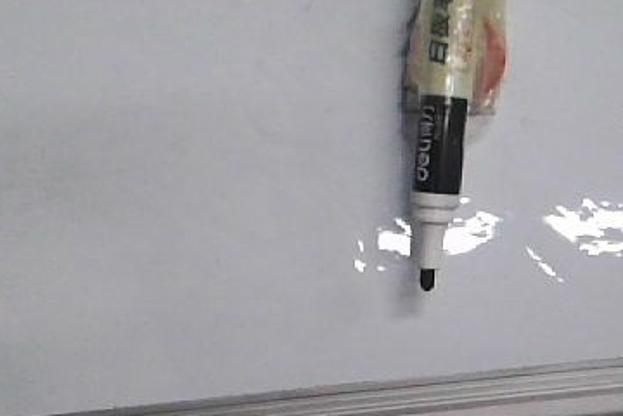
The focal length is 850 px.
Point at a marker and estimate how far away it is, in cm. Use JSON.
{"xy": [447, 52], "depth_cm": 24.1}
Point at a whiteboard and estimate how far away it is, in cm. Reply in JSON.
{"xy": [132, 175], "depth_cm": 26.1}
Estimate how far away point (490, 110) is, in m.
0.261
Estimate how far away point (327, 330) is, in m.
0.271
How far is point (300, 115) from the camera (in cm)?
26.4
